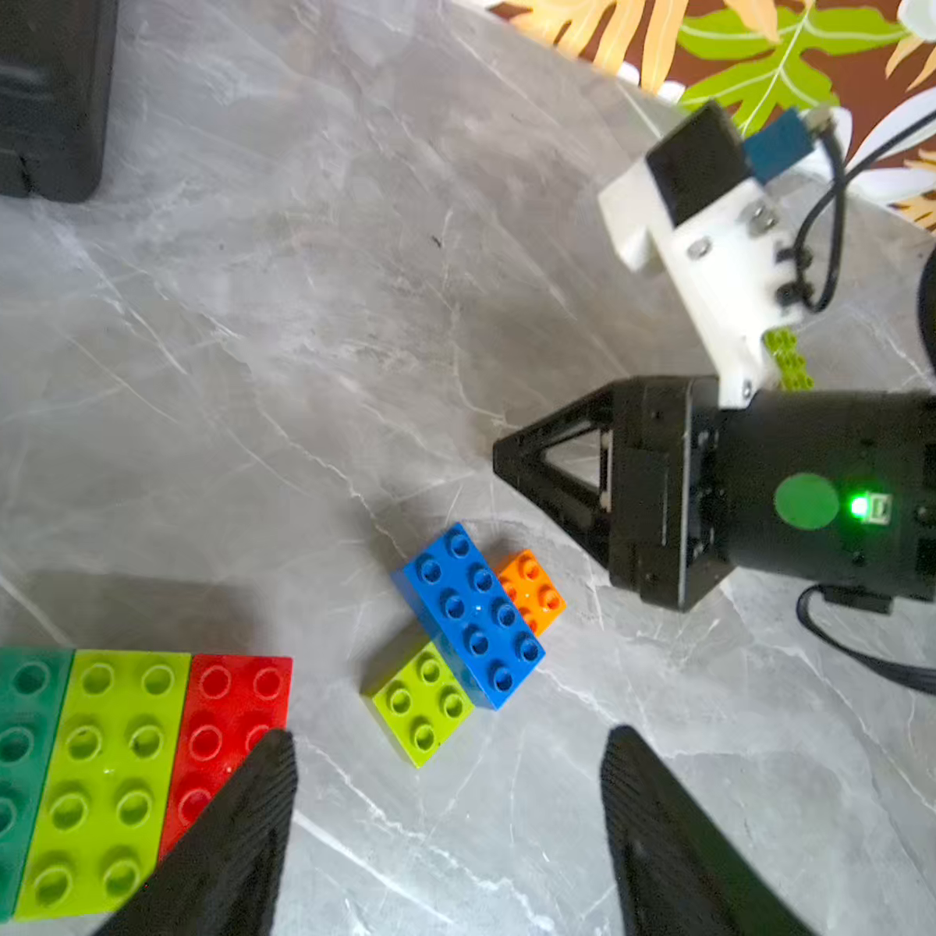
the blue studded plastic brick near <480, 635> aperture needed (mm)	35
distance camera to the blue studded plastic brick near <480, 635> (mm)	209
depth order the orange plastic brick near <522, 576> vs the lime-green plastic brick near <96, 840> - farther	orange plastic brick
